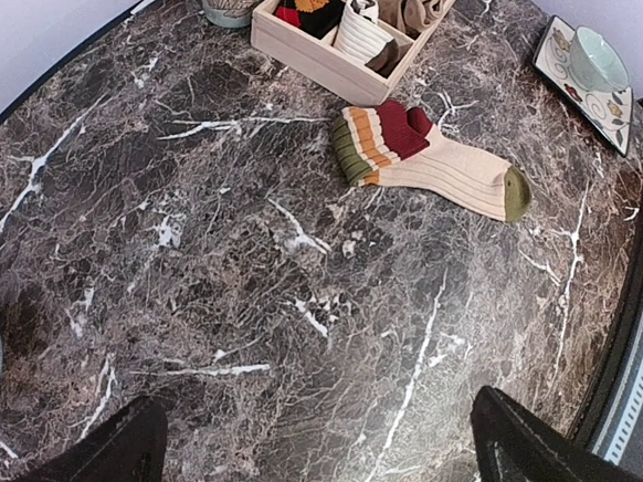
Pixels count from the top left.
the compartmented wooden box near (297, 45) camera depth (meters) ... 0.35
up-down alignment to the compartmented wooden box, tool frame (meters) ... 0.10 up
lateral correction for the compartmented wooden box ... left
